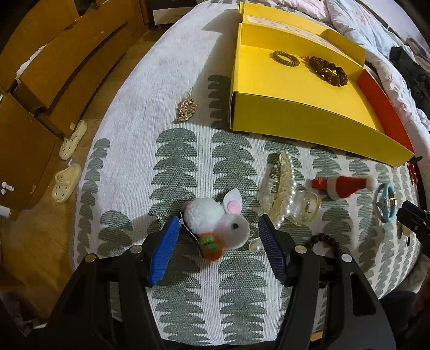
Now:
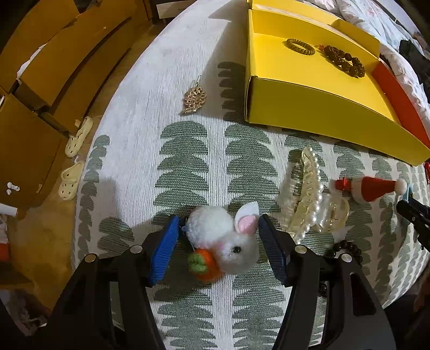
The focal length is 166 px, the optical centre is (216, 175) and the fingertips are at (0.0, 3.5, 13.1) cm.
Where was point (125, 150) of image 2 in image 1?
[125, 153]
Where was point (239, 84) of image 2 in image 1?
[226, 96]
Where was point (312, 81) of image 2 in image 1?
[293, 92]
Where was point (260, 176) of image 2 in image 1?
[241, 175]
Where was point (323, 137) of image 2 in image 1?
[300, 142]
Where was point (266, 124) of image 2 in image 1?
[248, 131]
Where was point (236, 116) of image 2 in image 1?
[222, 125]
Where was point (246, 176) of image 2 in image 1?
[229, 176]
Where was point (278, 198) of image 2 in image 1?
[258, 194]
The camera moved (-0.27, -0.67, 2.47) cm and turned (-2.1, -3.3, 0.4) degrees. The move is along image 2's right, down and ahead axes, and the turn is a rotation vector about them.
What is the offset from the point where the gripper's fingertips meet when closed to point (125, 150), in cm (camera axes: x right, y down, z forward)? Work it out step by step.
Match in image 1: (125, 153)
Lens distortion: too large to triangulate
Depth by eye ≈ 15.5 cm
Right of the camera ≈ -9.5 cm
Down from the camera ≈ -2.6 cm
Offset = (right, down, depth) - fingertips = (-9.5, -2.6, 15.5) - (0.0, 3.5, 13.1) = (-9.5, -6.1, 2.4) cm
Between the fingers? no
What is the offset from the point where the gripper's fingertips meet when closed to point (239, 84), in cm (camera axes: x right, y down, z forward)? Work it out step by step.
Match in image 1: (226, 96)
Lens distortion: too large to triangulate
Depth by eye ≈ 16.7 cm
Right of the camera ≈ 2.7 cm
Down from the camera ≈ -10.2 cm
Offset = (right, down, depth) - fingertips = (2.7, -10.2, 16.7) - (0.0, 3.5, 13.1) = (2.7, -13.7, 3.6) cm
Between the fingers? no
